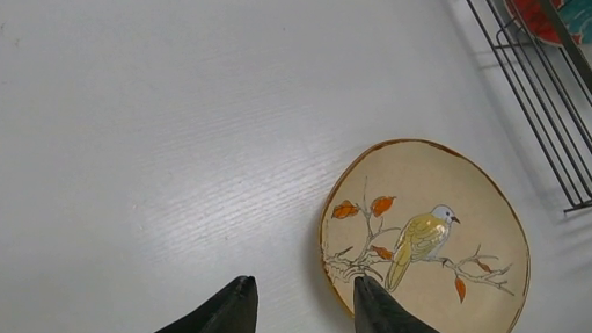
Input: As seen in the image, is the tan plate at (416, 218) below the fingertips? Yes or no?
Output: no
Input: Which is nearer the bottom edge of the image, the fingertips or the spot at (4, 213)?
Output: the fingertips
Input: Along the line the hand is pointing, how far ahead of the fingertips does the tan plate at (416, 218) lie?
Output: approx. 18.5 centimetres
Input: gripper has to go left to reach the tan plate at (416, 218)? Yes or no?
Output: no
